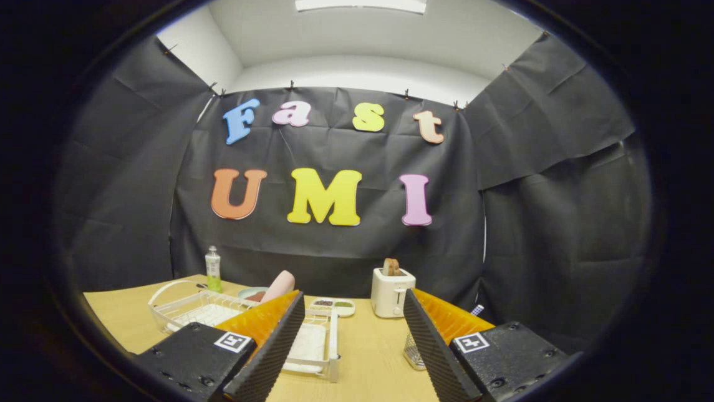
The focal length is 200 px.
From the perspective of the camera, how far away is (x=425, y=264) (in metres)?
0.923

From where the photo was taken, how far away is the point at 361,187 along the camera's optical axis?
100.7 centimetres

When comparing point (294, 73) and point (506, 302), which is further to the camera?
point (294, 73)

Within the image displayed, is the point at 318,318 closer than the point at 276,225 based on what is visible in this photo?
Yes

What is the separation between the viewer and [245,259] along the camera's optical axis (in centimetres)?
81.3

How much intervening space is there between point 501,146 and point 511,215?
0.428 meters

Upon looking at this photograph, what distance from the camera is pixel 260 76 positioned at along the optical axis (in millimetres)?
1117

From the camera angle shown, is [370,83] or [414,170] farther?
[370,83]

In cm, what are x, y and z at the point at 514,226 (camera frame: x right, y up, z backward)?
(74.1, -12.3, -71.8)

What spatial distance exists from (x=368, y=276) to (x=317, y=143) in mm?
810

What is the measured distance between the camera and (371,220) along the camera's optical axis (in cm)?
96.3

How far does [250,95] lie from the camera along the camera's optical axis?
100.8 centimetres

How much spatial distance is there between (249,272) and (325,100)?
3.853 ft

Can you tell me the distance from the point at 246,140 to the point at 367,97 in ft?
2.650

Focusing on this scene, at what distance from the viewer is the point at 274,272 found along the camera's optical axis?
82.4 cm

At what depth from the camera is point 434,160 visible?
1.071 metres

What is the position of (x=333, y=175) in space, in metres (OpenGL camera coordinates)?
(-0.118, 0.150, -0.999)
